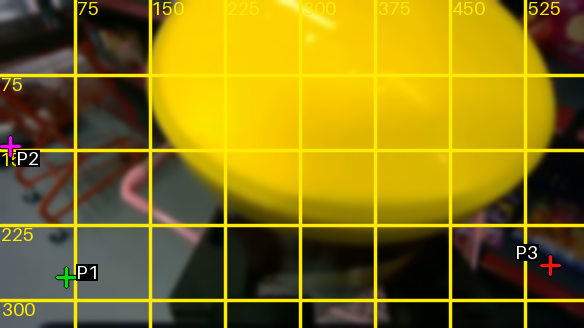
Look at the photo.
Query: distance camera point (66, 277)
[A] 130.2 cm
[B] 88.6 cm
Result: [A]
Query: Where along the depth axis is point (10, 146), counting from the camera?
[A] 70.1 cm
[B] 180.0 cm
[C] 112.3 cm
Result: [B]
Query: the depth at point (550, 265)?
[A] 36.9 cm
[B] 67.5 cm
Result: [B]
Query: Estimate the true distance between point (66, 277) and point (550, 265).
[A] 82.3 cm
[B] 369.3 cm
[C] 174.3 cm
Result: [C]
